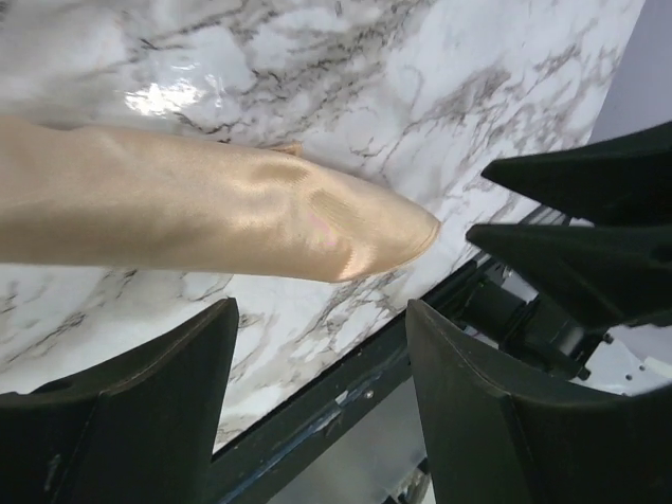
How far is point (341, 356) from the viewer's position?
37.3 cm

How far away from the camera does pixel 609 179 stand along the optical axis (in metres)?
0.20

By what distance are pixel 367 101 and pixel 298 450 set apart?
32.5 centimetres

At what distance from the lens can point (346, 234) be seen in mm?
226

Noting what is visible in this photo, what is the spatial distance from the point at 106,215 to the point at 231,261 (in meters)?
0.06

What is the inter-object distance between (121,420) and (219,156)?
0.393 ft

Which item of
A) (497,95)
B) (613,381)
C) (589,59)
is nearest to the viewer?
(497,95)

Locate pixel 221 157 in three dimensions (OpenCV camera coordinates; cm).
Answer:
(-4.7, -3.9, 16.9)

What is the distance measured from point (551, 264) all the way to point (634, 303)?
39 millimetres

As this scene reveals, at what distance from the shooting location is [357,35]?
212mm

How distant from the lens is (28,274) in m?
0.16

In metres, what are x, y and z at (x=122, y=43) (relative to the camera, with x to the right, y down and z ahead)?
(-0.074, -0.072, 0.143)

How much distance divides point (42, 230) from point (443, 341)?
4.53 inches

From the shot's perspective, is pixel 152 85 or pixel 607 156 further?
pixel 607 156

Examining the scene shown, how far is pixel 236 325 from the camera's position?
5.83 inches

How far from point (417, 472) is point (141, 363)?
0.87 m

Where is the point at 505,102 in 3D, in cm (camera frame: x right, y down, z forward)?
(14.8, -13.0, 35.9)

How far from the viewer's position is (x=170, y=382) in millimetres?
91

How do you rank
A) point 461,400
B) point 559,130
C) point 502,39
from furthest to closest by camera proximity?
1. point 559,130
2. point 502,39
3. point 461,400

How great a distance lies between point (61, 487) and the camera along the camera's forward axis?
0.06m

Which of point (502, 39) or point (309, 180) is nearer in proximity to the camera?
point (309, 180)

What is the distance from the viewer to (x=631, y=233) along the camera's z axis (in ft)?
0.56

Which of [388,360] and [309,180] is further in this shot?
[388,360]
